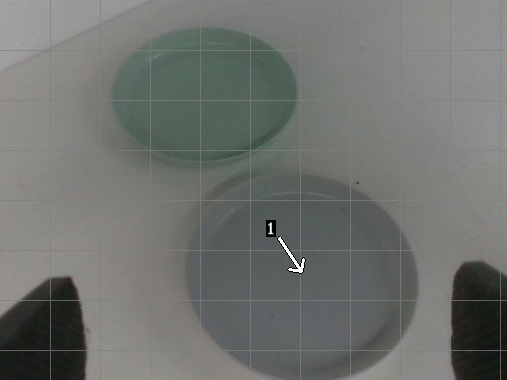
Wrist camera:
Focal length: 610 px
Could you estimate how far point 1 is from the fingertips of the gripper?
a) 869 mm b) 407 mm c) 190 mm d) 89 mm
b) 407 mm

